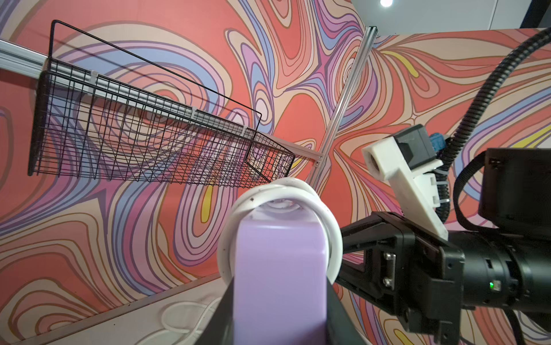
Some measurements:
(1) Which has the larger distance to the camera, point <183, 28> or the power strip at <279, 269>?
Solution: point <183, 28>
(2) Looking at this photo, is point <299, 182> farther from the camera than point <157, 328>? (yes/no)
Solution: no
(3) Say whether point <161, 172> is located less than 34 cm from the camera that shot this. (yes/no)
Solution: no
(4) Tell me the distance from the viewpoint to point <209, 15>. Answer in cm.
Solution: about 39.5 cm
(5) How far from the camera would you say point <466, 61> is? Answer in cm.
Solution: about 57.1 cm
(6) What depth would a depth sensor at the camera report for point <468, 260>? Answer in cm.
Solution: about 15.2 cm
(7) Please give distance of point <161, 172> from the power strip at <279, 269>. Answer in cm.
Solution: about 44.9 cm
